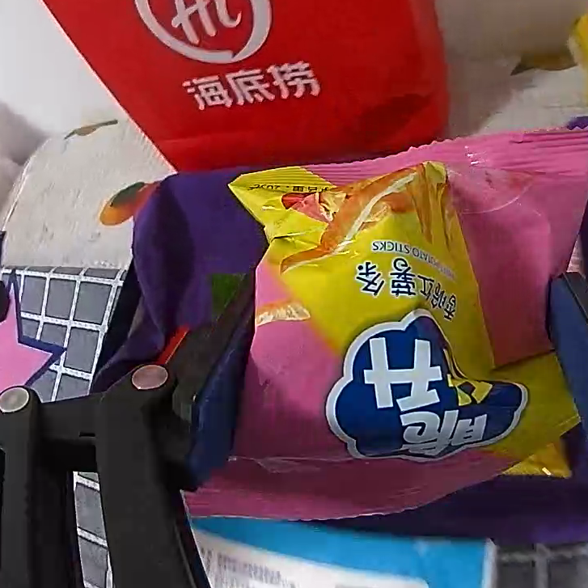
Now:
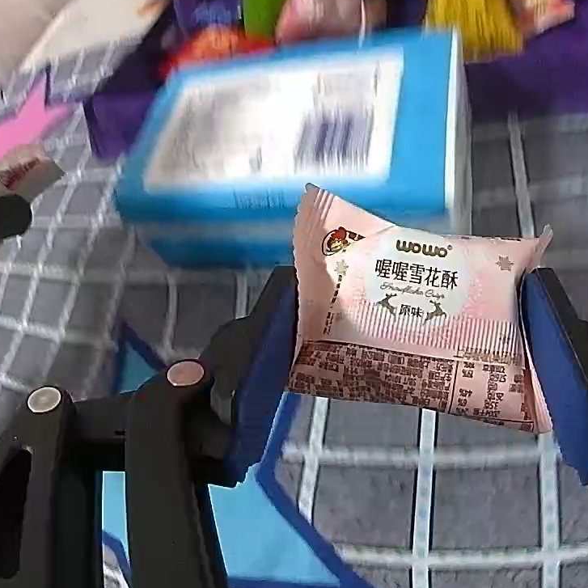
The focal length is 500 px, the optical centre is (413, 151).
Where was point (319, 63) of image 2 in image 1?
[330, 568]
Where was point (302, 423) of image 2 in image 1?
out of view
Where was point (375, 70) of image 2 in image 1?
out of view
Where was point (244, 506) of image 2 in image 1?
out of view
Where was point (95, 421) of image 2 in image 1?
on the gripper
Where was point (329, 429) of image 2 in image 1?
out of view
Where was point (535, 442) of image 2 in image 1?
out of view
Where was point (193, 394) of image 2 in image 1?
on the gripper
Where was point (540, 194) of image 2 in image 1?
out of view
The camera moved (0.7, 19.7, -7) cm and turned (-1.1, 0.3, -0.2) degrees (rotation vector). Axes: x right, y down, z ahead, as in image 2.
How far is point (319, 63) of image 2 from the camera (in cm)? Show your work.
In image 1: (330, 568)
Lens distortion: too large to triangulate
Depth ≈ 21.4 cm
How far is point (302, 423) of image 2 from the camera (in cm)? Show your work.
In image 1: out of view, so can't triangulate
Depth ≈ 16.9 cm
